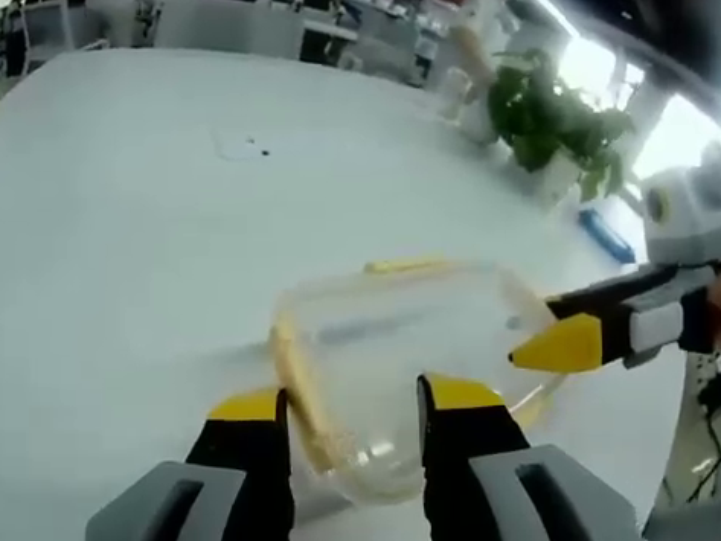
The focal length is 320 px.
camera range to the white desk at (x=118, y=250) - 19.4 cm.
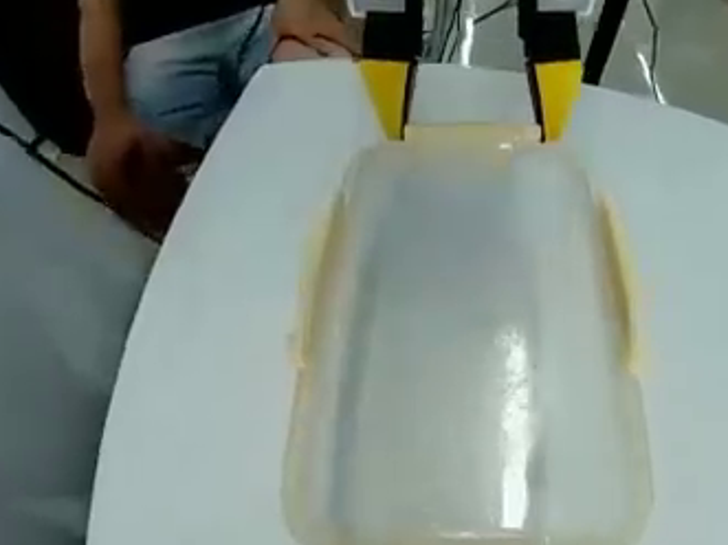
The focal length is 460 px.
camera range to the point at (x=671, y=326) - 26.3 cm.
